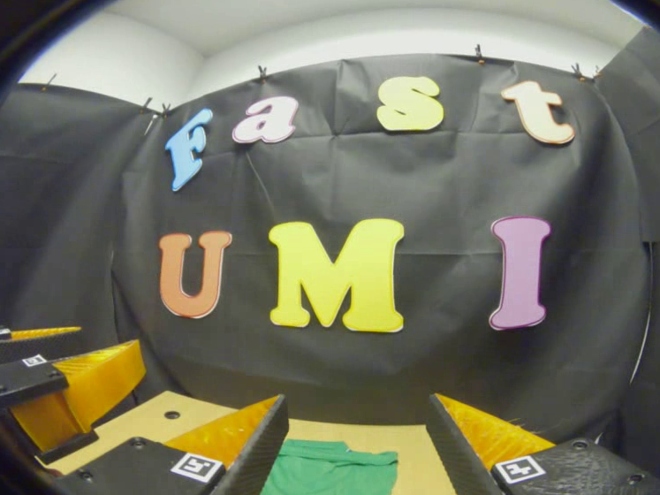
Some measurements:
3D dist the shirt seen at column 330, row 477 to the spot at pixel column 523, row 424 = 0.559m
the shirt seen at column 330, row 477-the spot at pixel column 523, row 424 closer to camera = the shirt seen at column 330, row 477
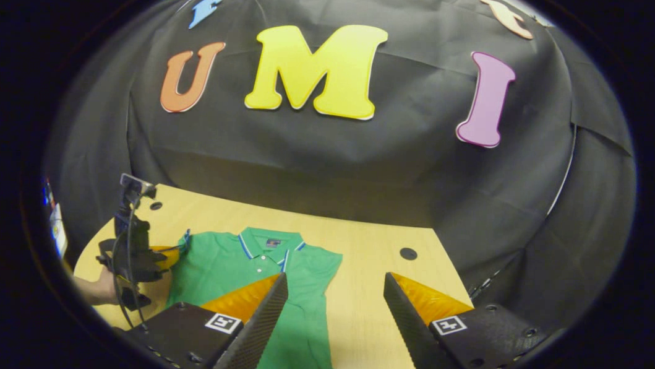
3D dist the table seen at column 368, row 322 to the shirt seen at column 304, row 293 = 0.145m
the table seen at column 368, row 322-the spot at pixel column 440, row 175 closer to camera = the table seen at column 368, row 322
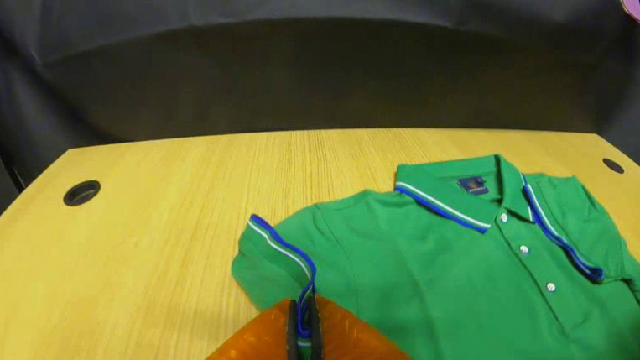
3D dist the spot at pixel column 379, row 81 to the green shirt seen at column 450, row 282 = 0.254m
the spot at pixel column 299, row 248-the spot at pixel column 311, row 147 closer to camera = the spot at pixel column 299, row 248
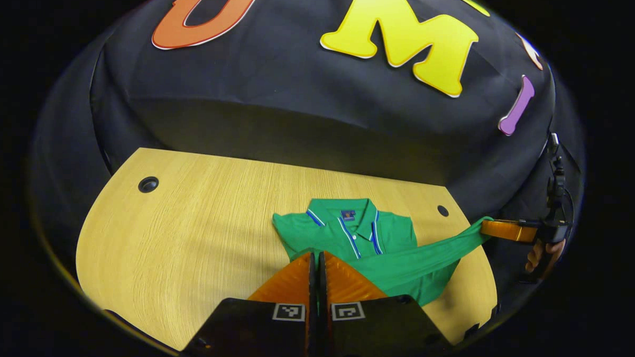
3D dist the spot at pixel column 353, row 311 to the wooden table seen at column 187, row 240 = 0.306m
the wooden table seen at column 187, row 240-the green shirt seen at column 351, row 235 closer to camera = the wooden table
